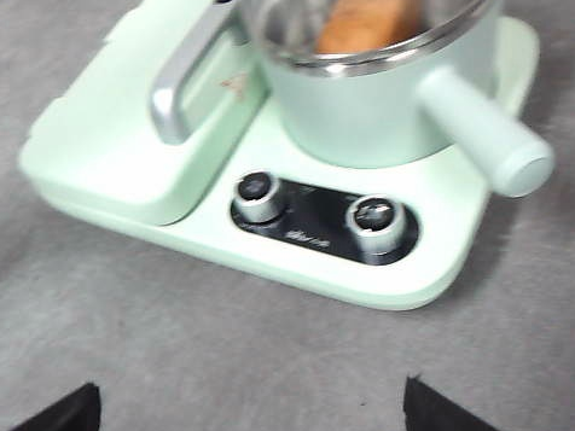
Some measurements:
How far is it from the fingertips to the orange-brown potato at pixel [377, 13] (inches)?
About 11.2 inches
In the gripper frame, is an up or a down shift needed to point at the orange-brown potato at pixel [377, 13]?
Up
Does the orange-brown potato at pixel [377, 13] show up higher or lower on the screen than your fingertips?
Higher
